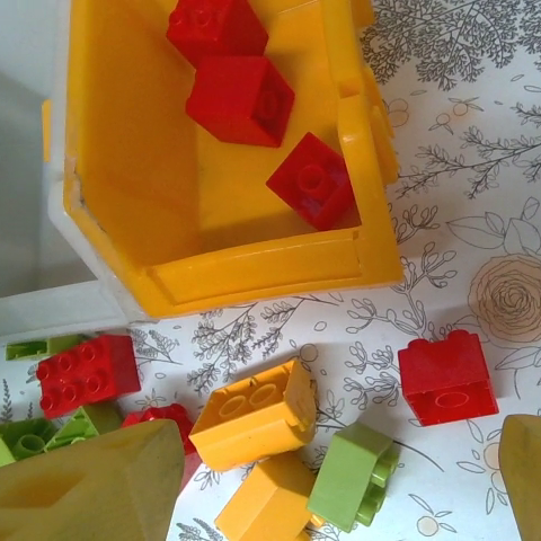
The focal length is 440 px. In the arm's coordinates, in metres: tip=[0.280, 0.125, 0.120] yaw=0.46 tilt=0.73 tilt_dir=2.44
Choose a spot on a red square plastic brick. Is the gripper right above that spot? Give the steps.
Red square plastic brick: pixel (443, 374)
Going straight down, the gripper lands at: (408, 406)
Error right in the image ≈ 0.015 m
Error up in the image ≈ 0.012 m
Image right, in the arm's axes = (cos(yaw), sin(yaw)) = (cos(0.46), sin(0.46)) = (0.896, 0.444)
Image up, in the arm's axes = (-sin(yaw), cos(yaw)) = (-0.444, 0.896)
Move = error right × image right + error up × image up = 0.015 × (0.896, 0.444) + 0.012 × (-0.444, 0.896) = (0.008, 0.017) m
New position = tip + move = (0.280, 0.125) + (0.008, 0.017) = (0.288, 0.142) m
Length of the move = √(0.008² + 0.017²) = 0.019 m
Lined up (within 0.02 m)? 0.019 < 0.02, so yes
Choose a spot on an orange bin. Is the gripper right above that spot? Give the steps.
Orange bin: pixel (173, 203)
Going straight down, the gripper lands at: (408, 406)
Error right in the image ≈ -0.111 m
Error up in the image ≈ 0.095 m
Image right, in the arm's axes = (cos(yaw), sin(yaw)) = (cos(0.46), sin(0.46)) = (0.896, 0.444)
Image up, in the arm's axes = (-sin(yaw), cos(yaw)) = (-0.444, 0.896)
Move = error right × image right + error up × image up = -0.111 × (0.896, 0.444) + 0.095 × (-0.444, 0.896) = (-0.142, 0.036) m
New position = tip + move = (0.280, 0.125) + (-0.142, 0.036) = (0.138, 0.161) m
Length of the move = √((-0.142)² + 0.036²) = 0.146 m
Lined up (within 0.02 m)? 0.146 ≥ 0.02, so no
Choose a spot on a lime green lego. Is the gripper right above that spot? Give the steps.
Lime green lego: pixel (361, 459)
Going straight down, the gripper lands at: (408, 406)
Error right in the image ≈ -0.017 m
Error up in the image ≈ -0.019 m
Image right, in the arm's axes = (cos(yaw), sin(yaw)) = (cos(0.46), sin(0.46)) = (0.896, 0.444)
Image up, in the arm's axes = (-sin(yaw), cos(yaw)) = (-0.444, 0.896)
Move = error right × image right + error up × image up = -0.017 × (0.896, 0.444) + (-0.019) × (-0.444, 0.896) = (-0.007, -0.025) m
New position = tip + move = (0.280, 0.125) + (-0.007, -0.025) = (0.273, 0.100) m
Length of the move = √((-0.007)² + (-0.025)²) = 0.026 m
Lined up (within 0.02 m)? 0.026 ≥ 0.02, so no
